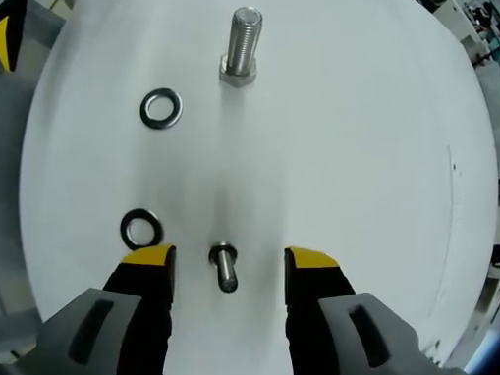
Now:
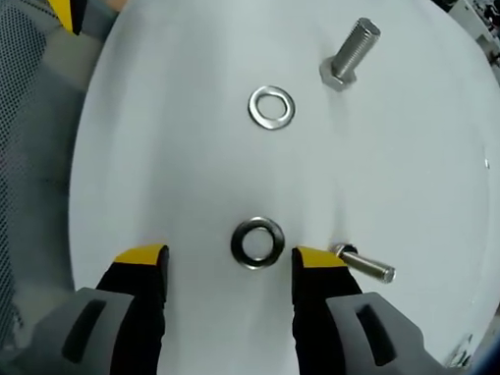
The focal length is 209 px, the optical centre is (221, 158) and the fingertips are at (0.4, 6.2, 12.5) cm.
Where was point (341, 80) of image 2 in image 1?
[235, 75]
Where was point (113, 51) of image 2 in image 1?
[56, 58]
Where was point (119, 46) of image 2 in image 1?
[61, 53]
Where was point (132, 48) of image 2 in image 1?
[67, 56]
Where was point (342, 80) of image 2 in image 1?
[238, 76]
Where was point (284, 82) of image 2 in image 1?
[178, 83]
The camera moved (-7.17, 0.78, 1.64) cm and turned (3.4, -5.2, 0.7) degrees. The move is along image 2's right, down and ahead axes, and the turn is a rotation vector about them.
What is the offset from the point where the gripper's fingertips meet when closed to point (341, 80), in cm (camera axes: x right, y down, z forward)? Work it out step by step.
Same point in image 1: (235, 75)
Lens distortion: too large to triangulate
Estimated depth ≈ 14.0 cm
Right of the camera ≈ 9.7 cm
Down from the camera ≈ -6.3 cm
Offset = (right, down, depth) − fingertips = (9.7, -6.3, 14.0) − (0.4, 6.2, 12.5) = (9.3, -12.5, 1.5) cm
Between the fingers? no
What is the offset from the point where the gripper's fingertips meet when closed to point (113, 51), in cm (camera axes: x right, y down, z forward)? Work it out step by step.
Same point in image 1: (56, 58)
Lens distortion: too large to triangulate
Estimated depth ≈ 17.7 cm
Right of the camera ≈ -11.4 cm
Down from the camera ≈ -11.2 cm
Offset = (right, down, depth) − fingertips = (-11.4, -11.2, 17.7) − (0.4, 6.2, 12.5) = (-11.8, -17.4, 5.2) cm
Between the fingers? no
